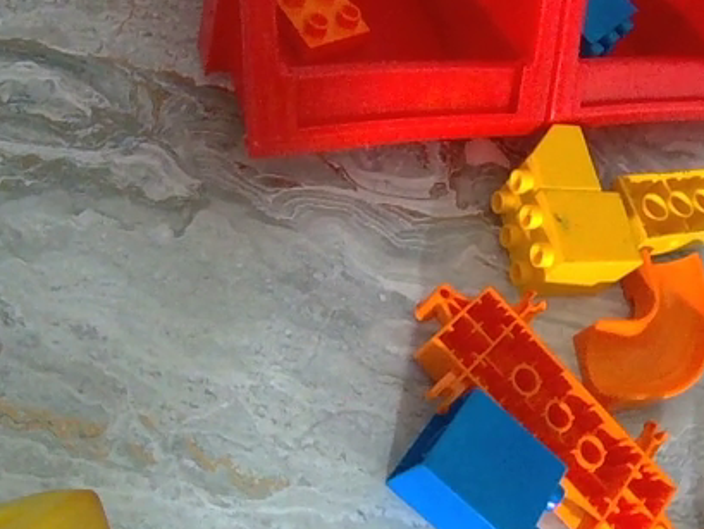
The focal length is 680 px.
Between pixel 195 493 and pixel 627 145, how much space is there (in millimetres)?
253

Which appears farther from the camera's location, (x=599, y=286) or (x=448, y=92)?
(x=599, y=286)

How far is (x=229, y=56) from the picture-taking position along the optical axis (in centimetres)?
24.7

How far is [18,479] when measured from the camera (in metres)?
0.189

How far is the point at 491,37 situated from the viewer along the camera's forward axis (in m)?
0.269

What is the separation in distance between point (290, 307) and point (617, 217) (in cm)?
13.0

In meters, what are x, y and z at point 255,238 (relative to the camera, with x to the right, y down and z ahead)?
(-0.033, -0.009, 0.241)

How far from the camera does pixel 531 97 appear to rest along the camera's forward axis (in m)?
0.257

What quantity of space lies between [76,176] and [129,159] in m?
0.018

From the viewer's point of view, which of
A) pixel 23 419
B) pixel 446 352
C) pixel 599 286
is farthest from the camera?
pixel 599 286

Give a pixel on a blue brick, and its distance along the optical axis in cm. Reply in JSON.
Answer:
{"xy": [484, 469], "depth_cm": 19.3}

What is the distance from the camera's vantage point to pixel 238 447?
20.8 centimetres

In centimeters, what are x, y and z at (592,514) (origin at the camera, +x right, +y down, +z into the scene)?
(7.7, 8.0, 20.7)

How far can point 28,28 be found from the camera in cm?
25.1

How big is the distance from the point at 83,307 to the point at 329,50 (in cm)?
14.1

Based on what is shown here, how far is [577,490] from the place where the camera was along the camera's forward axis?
0.682ft

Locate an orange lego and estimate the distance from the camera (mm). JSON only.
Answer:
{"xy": [322, 9], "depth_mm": 283}

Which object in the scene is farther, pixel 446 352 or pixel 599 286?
pixel 599 286

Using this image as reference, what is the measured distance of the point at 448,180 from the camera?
0.279 meters
